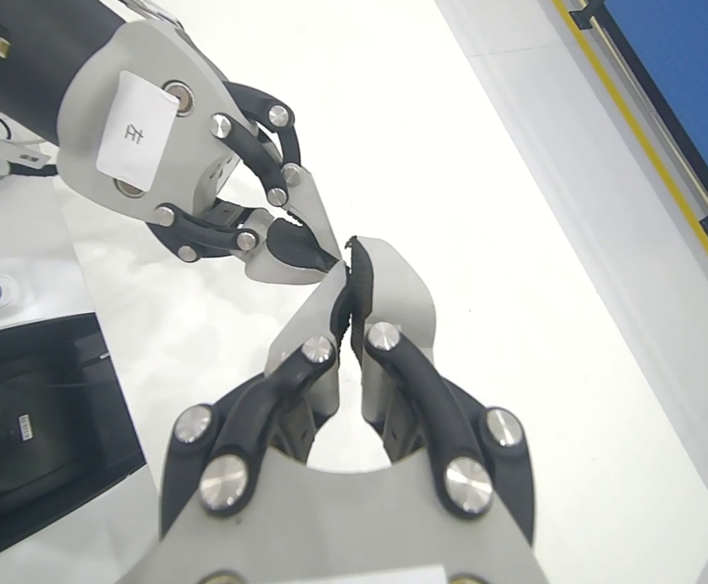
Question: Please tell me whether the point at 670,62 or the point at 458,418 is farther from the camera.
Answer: the point at 670,62

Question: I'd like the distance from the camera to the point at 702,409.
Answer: 1.25 m

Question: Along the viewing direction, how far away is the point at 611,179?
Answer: 1.33 m

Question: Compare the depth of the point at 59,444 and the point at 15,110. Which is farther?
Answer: the point at 59,444

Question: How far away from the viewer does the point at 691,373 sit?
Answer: 1.26 m

